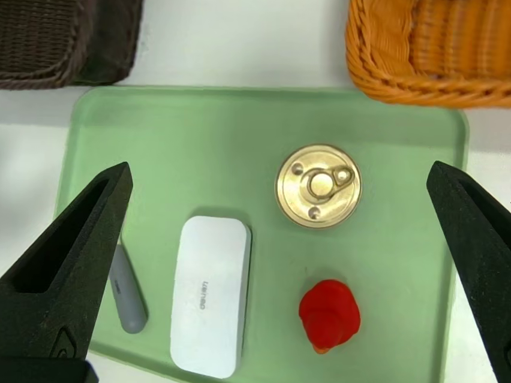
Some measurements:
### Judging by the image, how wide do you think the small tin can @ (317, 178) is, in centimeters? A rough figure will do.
6 cm.

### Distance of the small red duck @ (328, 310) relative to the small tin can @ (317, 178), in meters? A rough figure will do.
0.10 m.

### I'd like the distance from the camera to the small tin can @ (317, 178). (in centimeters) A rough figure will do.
30 cm.

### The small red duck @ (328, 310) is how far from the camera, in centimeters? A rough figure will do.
28 cm.

